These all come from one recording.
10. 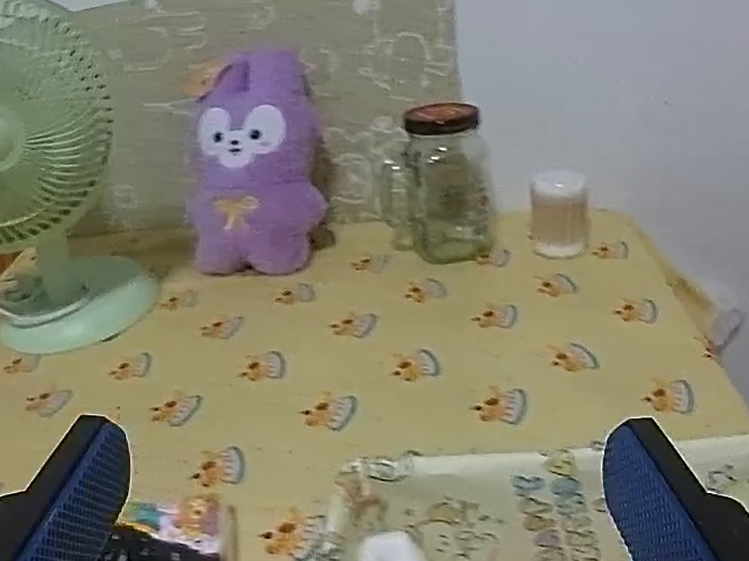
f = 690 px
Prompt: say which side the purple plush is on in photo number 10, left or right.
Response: Left.

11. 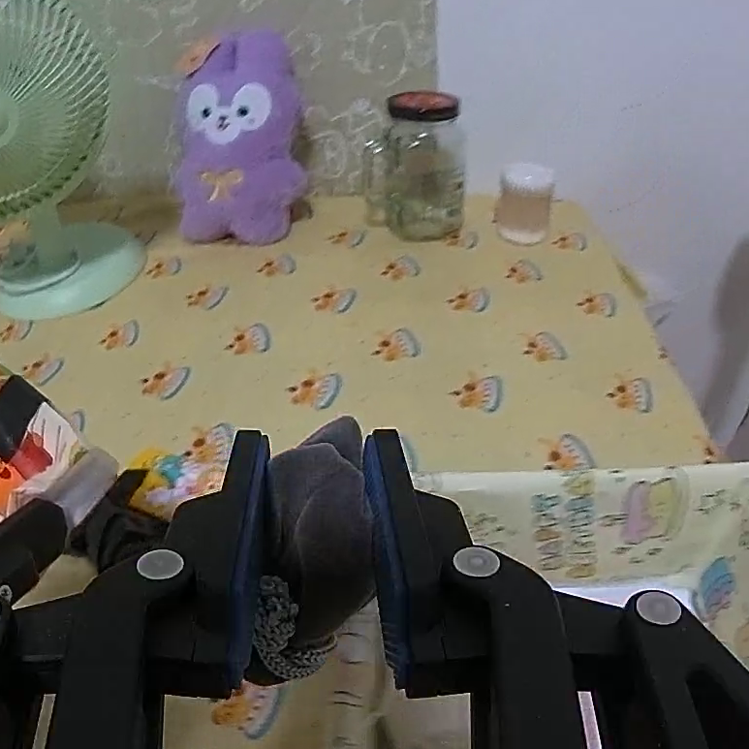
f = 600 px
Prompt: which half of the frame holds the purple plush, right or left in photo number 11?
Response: Left.

